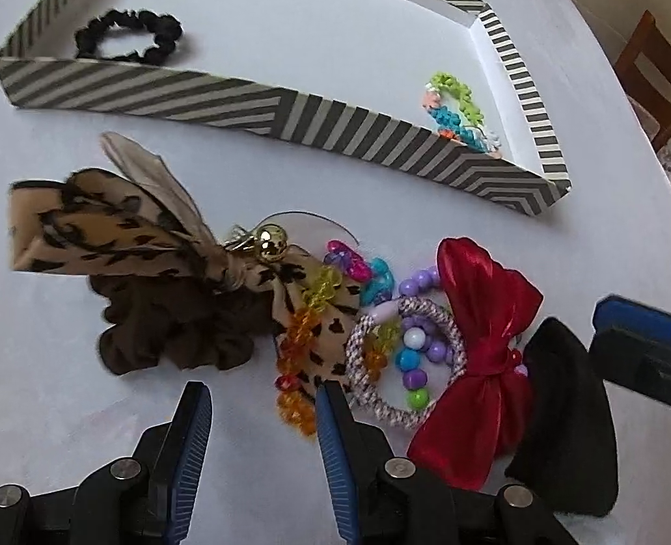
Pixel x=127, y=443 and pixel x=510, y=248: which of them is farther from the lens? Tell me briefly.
Between pixel x=127, y=443 and pixel x=510, y=248, the more distant from the lens is pixel x=510, y=248.

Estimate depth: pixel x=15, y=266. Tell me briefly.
Along the camera's viewing axis, pixel x=15, y=266 is 7.3 centimetres out.

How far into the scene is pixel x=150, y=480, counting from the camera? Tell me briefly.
From the viewpoint of this photo, pixel x=150, y=480 is 6.7 centimetres away.

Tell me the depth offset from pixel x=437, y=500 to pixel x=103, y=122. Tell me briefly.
The additional distance from the camera to pixel x=103, y=122, beyond pixel x=437, y=500, is 9.6 centimetres.

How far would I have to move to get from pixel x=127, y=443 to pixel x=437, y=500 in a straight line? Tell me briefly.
The distance separating pixel x=127, y=443 and pixel x=437, y=500 is roughly 11.3 centimetres.

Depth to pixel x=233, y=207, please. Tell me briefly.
The estimated depth of pixel x=233, y=207 from the camera is 17.2 centimetres.

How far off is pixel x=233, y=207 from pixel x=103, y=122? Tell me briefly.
The segment joining pixel x=103, y=122 and pixel x=233, y=207 has a length of 8.2 centimetres.

